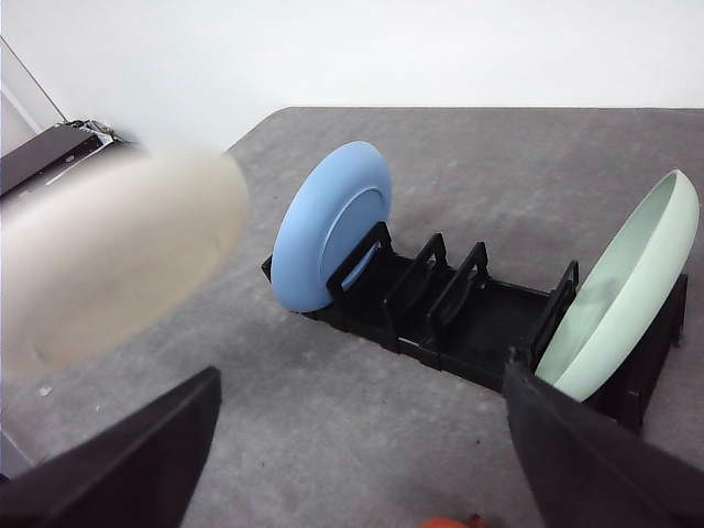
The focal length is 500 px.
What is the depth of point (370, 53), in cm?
89.0
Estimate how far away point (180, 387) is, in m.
0.11
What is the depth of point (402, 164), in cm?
78.8
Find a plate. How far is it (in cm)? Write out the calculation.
Pixel: (343, 198)
Endpoints: (278, 299), (378, 152)
Apparent size = √((378 − 278)² + (299 − 152)²) = 178 px
Actual size ≈ 18.4 cm
Depth = focal length × actual size ÷ apparent size = 500 × 18.4 ÷ 178 = 51.7 cm
